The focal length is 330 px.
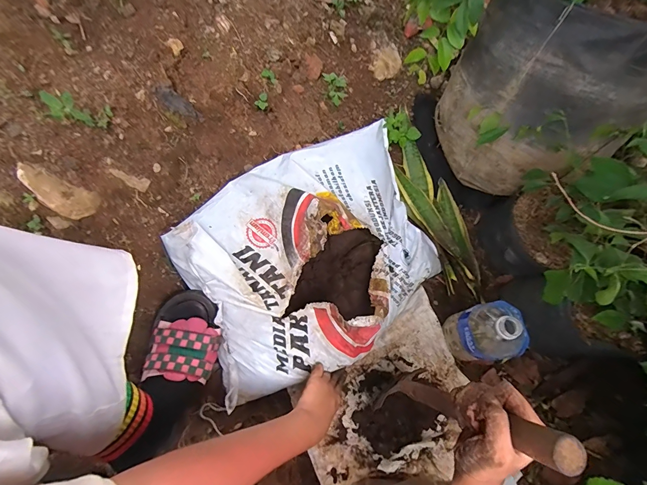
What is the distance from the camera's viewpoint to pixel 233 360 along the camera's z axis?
0.57 metres

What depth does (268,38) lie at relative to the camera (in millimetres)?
622

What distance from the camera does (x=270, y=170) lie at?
0.61 meters

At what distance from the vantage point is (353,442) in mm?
573

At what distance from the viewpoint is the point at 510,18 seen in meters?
0.47

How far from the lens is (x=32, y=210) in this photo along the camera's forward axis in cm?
54.7

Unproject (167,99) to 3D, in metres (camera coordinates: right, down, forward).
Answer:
(-0.257, -0.237, 0.549)

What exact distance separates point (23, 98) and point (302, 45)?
1.567 ft

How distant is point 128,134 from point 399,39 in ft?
2.02

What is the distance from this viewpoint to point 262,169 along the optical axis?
2.008 ft

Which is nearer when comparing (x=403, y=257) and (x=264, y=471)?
(x=264, y=471)

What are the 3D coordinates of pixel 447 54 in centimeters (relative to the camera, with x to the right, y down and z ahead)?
(19.3, -29.2, 51.5)

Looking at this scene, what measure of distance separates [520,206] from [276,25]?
1.857 feet

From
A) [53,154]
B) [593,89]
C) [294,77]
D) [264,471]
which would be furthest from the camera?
[294,77]

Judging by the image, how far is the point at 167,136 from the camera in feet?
1.88

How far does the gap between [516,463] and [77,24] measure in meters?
0.84

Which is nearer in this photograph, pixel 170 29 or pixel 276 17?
pixel 170 29

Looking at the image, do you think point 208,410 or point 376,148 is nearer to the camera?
point 208,410

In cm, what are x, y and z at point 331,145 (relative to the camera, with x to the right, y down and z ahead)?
(1.5, -18.4, 63.1)

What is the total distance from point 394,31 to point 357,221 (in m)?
0.49

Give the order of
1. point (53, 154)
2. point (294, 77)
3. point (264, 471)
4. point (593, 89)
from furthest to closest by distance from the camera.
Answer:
point (294, 77) → point (53, 154) → point (593, 89) → point (264, 471)

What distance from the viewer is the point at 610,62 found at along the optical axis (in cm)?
42.7

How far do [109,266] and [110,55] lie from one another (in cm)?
39.4
